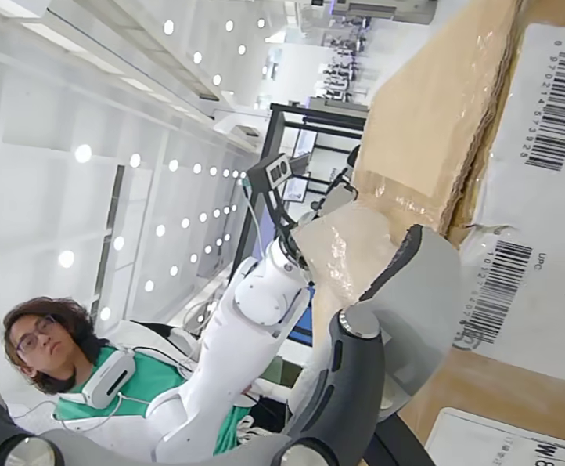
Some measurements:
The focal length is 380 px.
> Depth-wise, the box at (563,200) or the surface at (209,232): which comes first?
box at (563,200)
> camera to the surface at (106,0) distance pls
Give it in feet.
12.6
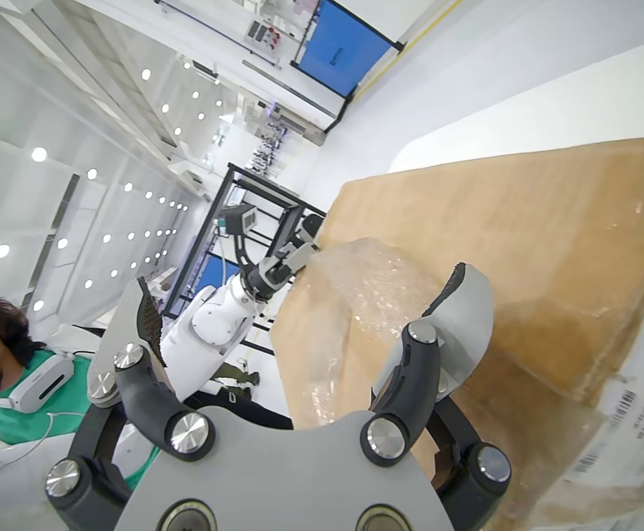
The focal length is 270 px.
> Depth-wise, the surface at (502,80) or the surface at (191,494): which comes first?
surface at (191,494)
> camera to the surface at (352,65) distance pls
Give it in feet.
12.1
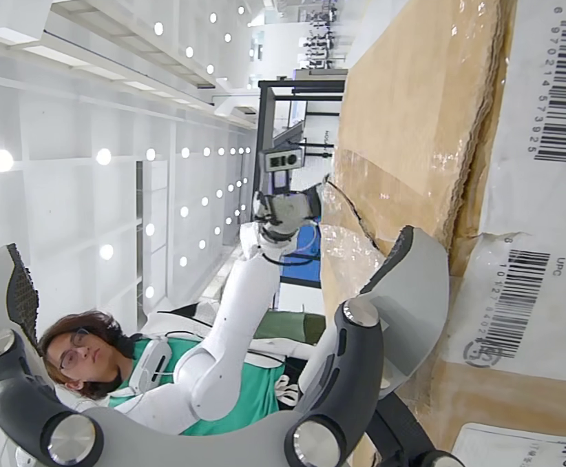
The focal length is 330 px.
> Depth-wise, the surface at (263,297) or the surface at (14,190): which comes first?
surface at (263,297)
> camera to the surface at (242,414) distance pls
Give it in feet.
2.6
